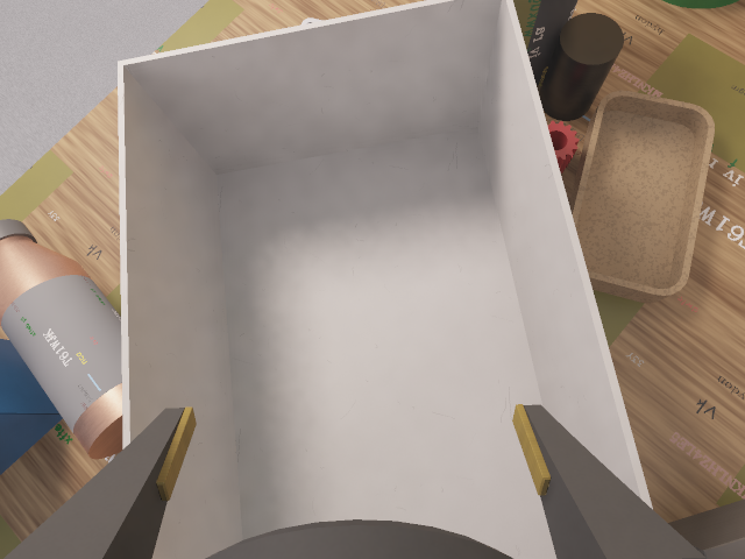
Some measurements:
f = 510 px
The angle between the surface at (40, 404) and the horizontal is 90°.
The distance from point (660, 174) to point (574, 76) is 3.3 inches.
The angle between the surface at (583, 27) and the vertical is 90°.
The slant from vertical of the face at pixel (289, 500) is 90°.
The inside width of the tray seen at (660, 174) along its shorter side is 2.4 inches.
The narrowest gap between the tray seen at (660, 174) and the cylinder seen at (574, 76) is 0.2 inches.
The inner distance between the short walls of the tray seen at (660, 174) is 4.6 inches.
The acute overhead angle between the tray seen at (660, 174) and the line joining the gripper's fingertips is 72°.
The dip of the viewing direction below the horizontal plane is 74°.
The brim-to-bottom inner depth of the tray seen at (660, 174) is 0.6 inches.
